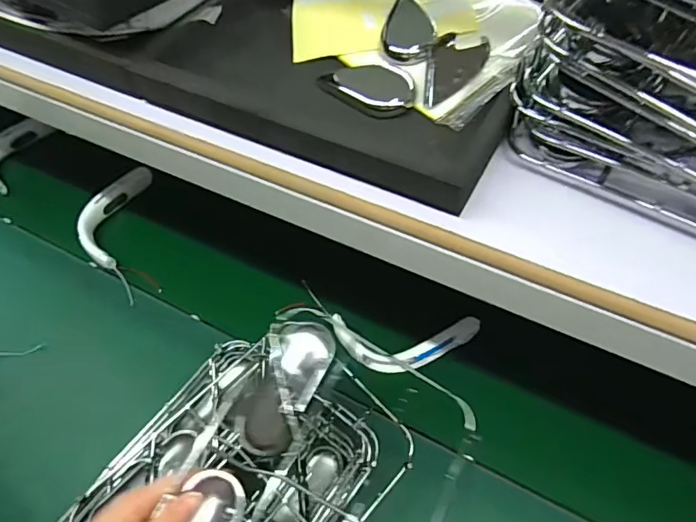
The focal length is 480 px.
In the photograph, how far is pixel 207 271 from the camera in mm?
1009

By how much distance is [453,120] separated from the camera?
36.0 cm

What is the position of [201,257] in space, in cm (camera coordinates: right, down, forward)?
(-31.2, -0.8, 102.2)

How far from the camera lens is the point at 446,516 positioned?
70.9 cm

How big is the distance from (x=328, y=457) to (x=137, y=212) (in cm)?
66.3

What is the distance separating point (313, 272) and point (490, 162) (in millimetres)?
710

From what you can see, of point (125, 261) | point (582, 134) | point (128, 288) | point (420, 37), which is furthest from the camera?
point (125, 261)

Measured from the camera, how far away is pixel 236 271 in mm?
1027

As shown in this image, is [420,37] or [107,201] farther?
[107,201]

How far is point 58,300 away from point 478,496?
0.777 meters

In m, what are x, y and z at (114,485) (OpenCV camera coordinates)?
(-0.252, 0.243, 0.518)

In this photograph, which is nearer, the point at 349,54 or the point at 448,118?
the point at 448,118

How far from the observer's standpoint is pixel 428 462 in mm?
736

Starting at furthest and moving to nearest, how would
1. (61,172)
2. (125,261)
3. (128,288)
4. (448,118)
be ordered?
1. (61,172)
2. (125,261)
3. (128,288)
4. (448,118)

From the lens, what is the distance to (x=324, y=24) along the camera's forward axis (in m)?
0.448

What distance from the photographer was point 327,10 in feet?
1.498

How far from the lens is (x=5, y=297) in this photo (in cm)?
87.4

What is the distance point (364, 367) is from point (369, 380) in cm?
2.2

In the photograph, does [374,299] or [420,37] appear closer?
[420,37]

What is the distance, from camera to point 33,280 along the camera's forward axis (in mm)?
905

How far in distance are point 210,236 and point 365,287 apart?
35.7cm

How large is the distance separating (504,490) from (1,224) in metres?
1.094

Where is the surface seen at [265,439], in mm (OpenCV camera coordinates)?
(-75, 163, 436)
